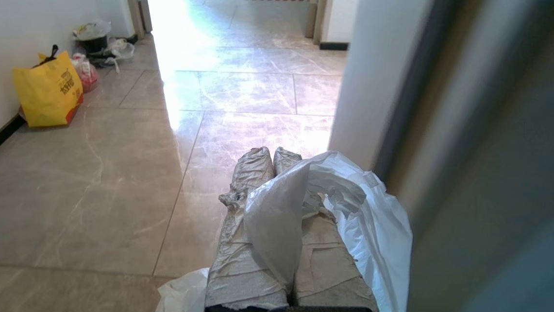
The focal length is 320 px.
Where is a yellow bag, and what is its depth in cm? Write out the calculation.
Position in the image: (47, 84)
Edges: (40, 64), (61, 124)
Apparent size = sqrt((61 - 40)**2 + (124 - 64)**2) = 64 px
True size ~ 24.0 cm
Depth = focal length * true size / apparent size = 320 * 24.0 / 64 = 120.0 cm
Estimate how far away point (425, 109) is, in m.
0.231
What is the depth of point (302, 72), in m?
1.726
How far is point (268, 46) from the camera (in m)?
2.015
